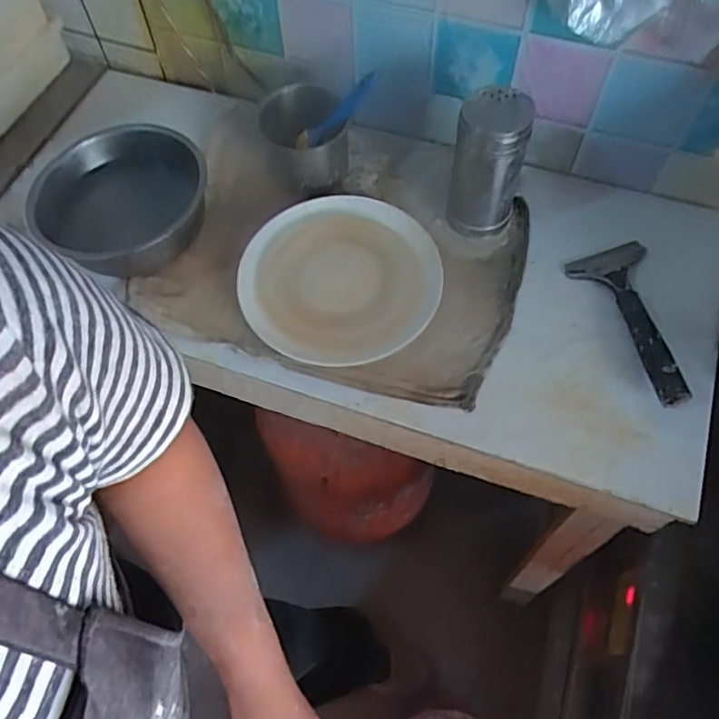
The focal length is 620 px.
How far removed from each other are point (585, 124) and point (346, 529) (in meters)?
0.761

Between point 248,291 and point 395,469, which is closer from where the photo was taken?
point 248,291

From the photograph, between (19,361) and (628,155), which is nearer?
(19,361)

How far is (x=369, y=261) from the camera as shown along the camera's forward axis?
68.9 cm

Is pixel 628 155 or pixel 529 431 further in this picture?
pixel 628 155

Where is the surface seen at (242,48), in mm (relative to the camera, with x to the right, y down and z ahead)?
(-141, -377, 746)

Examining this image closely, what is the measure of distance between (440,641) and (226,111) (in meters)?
1.014

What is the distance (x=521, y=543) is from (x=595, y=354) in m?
0.665

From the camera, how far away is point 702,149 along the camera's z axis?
70.1 cm

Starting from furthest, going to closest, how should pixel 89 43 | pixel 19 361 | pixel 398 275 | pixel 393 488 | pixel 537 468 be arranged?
pixel 393 488
pixel 89 43
pixel 398 275
pixel 537 468
pixel 19 361

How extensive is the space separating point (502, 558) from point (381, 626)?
27.8cm

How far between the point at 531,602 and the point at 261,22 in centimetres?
105.8

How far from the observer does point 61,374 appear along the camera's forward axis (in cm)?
24.8

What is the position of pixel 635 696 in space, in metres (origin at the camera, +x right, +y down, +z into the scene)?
(0.300, 0.367, 0.670)

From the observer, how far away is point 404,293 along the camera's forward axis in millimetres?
666

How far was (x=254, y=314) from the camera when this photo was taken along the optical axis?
678mm

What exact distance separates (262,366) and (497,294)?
0.282 metres

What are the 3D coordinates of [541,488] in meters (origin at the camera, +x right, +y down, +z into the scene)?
(0.199, 0.141, 0.672)

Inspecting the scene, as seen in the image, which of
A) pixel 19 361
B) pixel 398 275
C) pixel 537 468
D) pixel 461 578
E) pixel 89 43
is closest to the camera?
pixel 19 361

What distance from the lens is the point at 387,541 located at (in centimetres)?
133.2

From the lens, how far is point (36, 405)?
0.775 ft

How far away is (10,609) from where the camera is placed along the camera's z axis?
229 millimetres

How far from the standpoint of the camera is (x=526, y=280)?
2.328 ft
